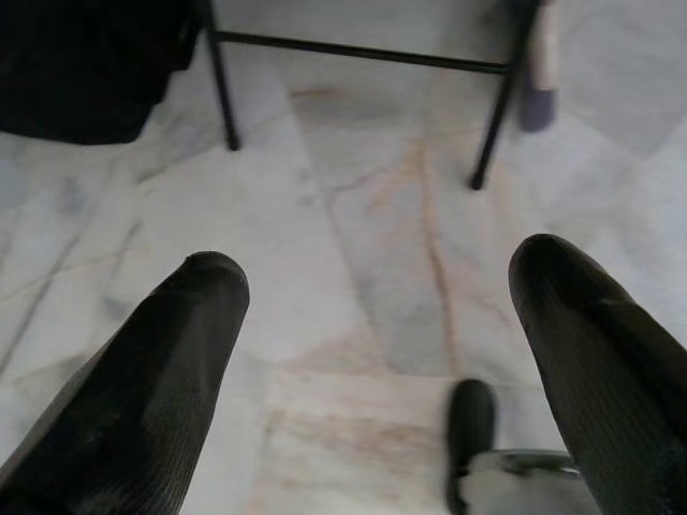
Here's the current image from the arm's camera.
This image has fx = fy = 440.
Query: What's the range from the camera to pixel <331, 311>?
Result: approximately 672 mm
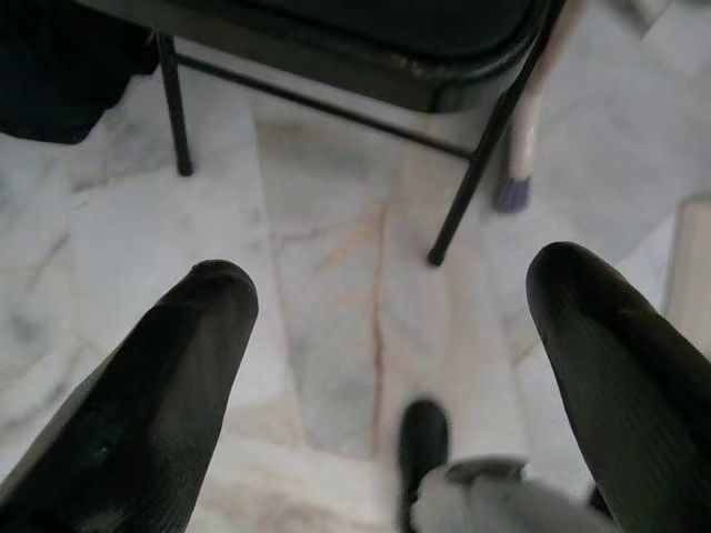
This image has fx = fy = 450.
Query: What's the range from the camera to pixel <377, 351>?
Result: approximately 648 mm
